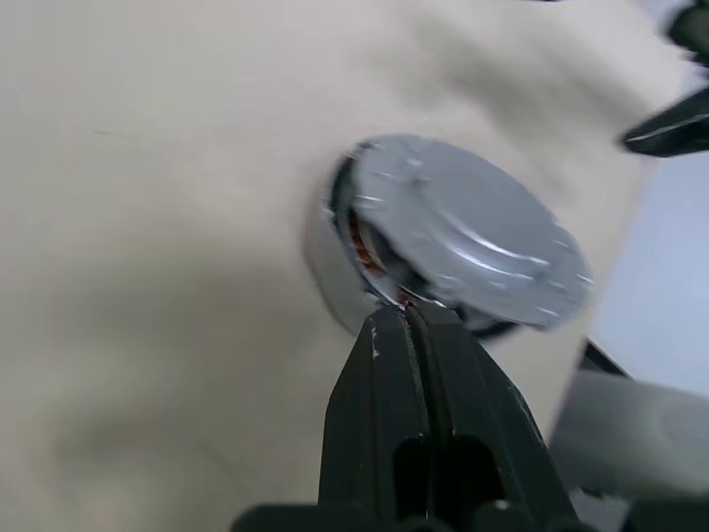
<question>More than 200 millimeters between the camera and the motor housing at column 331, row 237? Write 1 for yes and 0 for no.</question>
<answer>0</answer>
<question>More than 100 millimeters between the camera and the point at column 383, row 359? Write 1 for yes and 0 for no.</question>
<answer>0</answer>
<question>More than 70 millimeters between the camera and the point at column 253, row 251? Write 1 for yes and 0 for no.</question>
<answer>1</answer>
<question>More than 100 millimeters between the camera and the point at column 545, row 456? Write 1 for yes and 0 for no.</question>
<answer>0</answer>
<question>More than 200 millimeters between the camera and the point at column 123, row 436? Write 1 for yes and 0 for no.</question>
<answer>0</answer>
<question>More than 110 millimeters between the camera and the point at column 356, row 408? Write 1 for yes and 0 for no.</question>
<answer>0</answer>
